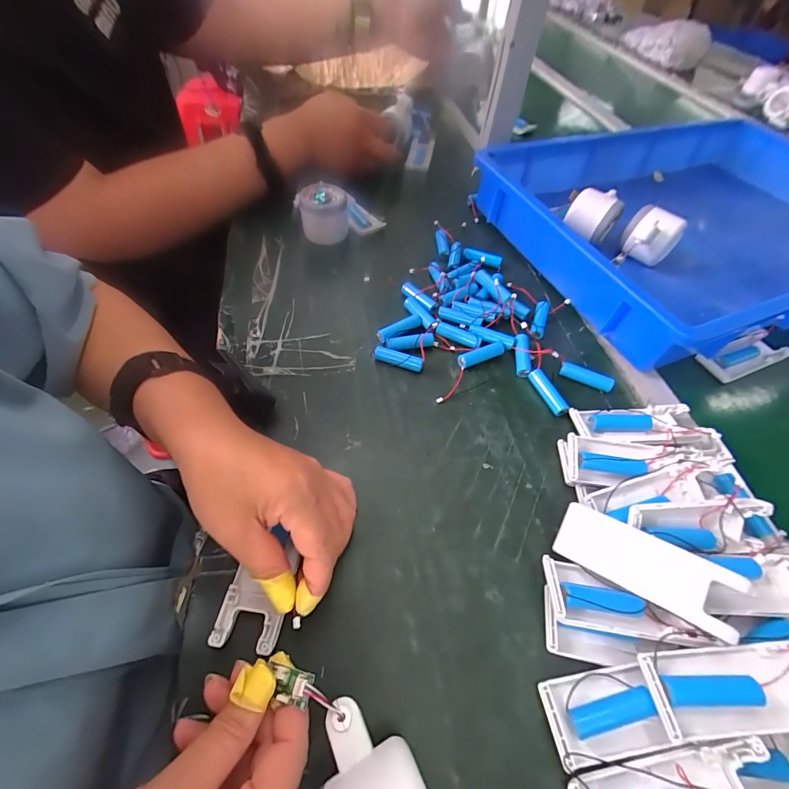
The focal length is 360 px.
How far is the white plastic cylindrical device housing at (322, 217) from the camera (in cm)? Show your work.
Endpoints: (322, 181), (322, 245)
Actual size: about 8.4 cm
Apparent size = 245 - 181 = 64 px
Distance from the camera = focal length * actual size / apparent size = 360 * 8.4 / 64 = 47.2 cm
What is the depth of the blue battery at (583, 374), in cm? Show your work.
Endpoints: (560, 367), (613, 387)
Actual size: about 5.7 cm
Apparent size = sqrt((613 - 560)^2 + (387 - 367)^2) = 57 px
Distance from the camera = focal length * actual size / apparent size = 360 * 5.7 / 57 = 36.0 cm
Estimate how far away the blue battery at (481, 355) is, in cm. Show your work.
Endpoints: (458, 363), (504, 346)
Actual size: about 5.2 cm
Apparent size = sqrt((504 - 458)^2 + (363 - 346)^2) = 49 px
Distance from the camera = focal length * actual size / apparent size = 360 * 5.2 / 49 = 38.2 cm
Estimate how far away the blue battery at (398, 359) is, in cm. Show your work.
Endpoints: (373, 352), (422, 366)
Actual size: about 5.2 cm
Apparent size = sqrt((422 - 373)^2 + (366 - 352)^2) = 51 px
Distance from the camera = focal length * actual size / apparent size = 360 * 5.2 / 51 = 36.7 cm
